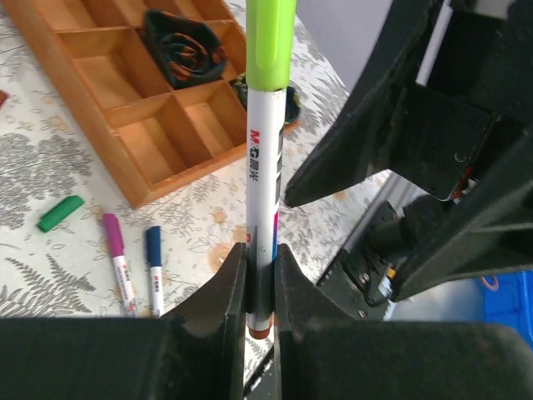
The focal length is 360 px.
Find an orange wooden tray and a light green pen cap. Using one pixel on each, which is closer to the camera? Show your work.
Orange wooden tray: at (108, 159), depth ≈ 35.1 cm
Light green pen cap: at (271, 42), depth ≈ 8.1 cm
Depths: 8.1 < 35.1
Answer: light green pen cap
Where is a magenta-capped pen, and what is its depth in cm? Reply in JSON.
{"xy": [117, 254], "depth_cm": 32.8}
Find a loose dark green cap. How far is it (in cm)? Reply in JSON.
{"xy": [61, 212], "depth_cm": 31.2}
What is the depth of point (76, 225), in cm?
32.4
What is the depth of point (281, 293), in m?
0.091
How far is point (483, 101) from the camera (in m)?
0.161
